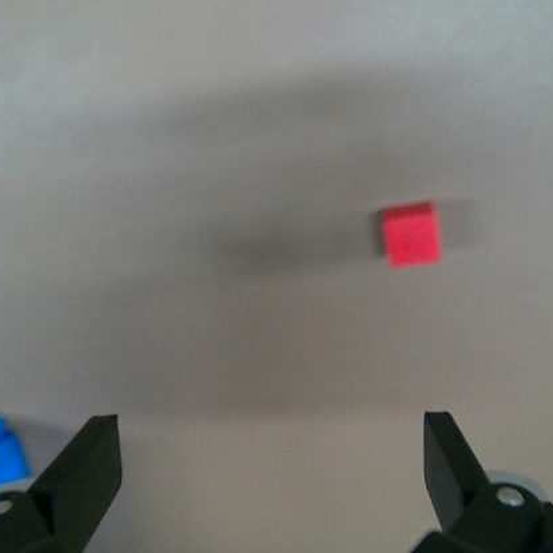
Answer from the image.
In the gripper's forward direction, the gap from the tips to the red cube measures 7.7 inches.
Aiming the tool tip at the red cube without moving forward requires 3.3 inches to the right and 1.7 inches up.
